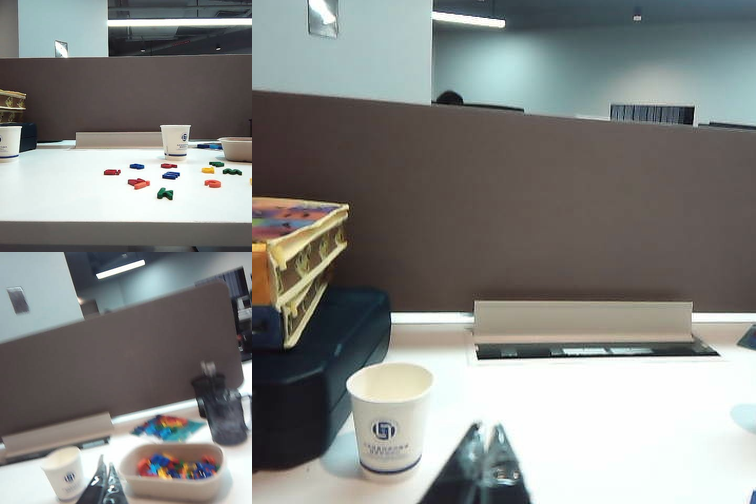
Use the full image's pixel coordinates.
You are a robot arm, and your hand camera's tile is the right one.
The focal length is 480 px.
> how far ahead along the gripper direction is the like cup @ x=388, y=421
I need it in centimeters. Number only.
21.4
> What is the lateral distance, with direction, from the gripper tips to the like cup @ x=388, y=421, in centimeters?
left: 11.1
